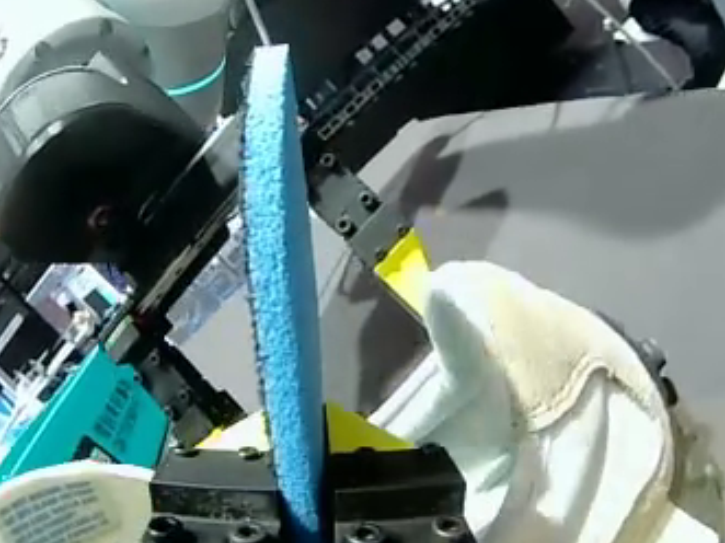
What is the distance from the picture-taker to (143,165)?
14.5 centimetres

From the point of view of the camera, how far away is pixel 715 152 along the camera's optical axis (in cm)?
21.0

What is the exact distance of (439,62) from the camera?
235.7cm

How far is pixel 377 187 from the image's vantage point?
71.1 centimetres

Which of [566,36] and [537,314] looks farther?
[566,36]

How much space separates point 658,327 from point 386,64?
243.6cm

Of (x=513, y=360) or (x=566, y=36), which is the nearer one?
(x=513, y=360)

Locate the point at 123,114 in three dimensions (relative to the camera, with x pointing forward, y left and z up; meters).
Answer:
(0.122, 0.072, 0.047)

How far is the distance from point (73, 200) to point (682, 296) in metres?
0.247

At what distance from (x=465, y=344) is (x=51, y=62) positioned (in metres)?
0.201

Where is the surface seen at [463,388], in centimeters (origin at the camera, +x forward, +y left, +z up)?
(12.4, -2.8, -3.3)

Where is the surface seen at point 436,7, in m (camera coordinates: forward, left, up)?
(2.310, -0.449, 1.485)

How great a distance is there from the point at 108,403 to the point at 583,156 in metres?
0.570

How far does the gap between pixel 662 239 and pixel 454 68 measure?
8.075ft

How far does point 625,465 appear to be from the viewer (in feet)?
0.289

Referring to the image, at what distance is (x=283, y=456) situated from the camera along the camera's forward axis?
0.243 ft

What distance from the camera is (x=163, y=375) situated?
0.589 feet

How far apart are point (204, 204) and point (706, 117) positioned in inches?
12.12

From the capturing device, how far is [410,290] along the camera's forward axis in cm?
15.5

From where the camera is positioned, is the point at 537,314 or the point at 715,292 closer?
the point at 537,314

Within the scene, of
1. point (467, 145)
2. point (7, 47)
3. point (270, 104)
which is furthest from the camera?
point (467, 145)

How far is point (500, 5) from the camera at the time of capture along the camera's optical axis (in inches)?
91.84

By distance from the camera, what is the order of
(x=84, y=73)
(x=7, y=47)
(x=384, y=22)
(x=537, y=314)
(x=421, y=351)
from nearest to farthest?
(x=537, y=314) < (x=84, y=73) < (x=7, y=47) < (x=421, y=351) < (x=384, y=22)
